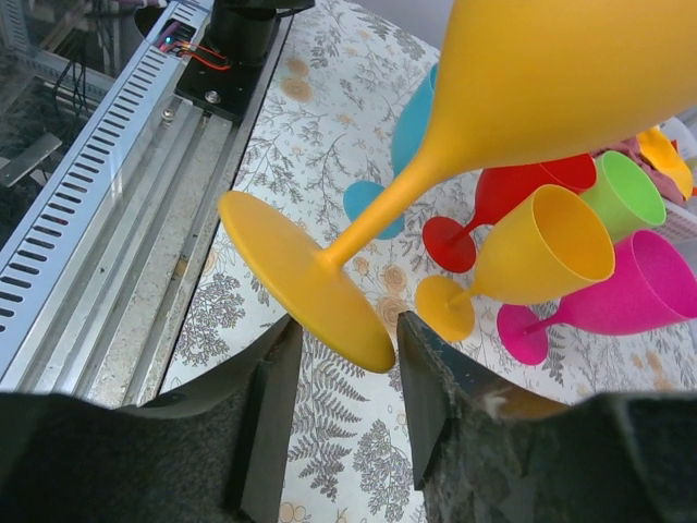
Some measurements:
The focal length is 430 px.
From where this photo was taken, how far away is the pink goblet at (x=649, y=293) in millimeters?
332 mm
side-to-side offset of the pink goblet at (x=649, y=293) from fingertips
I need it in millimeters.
right: 234 mm
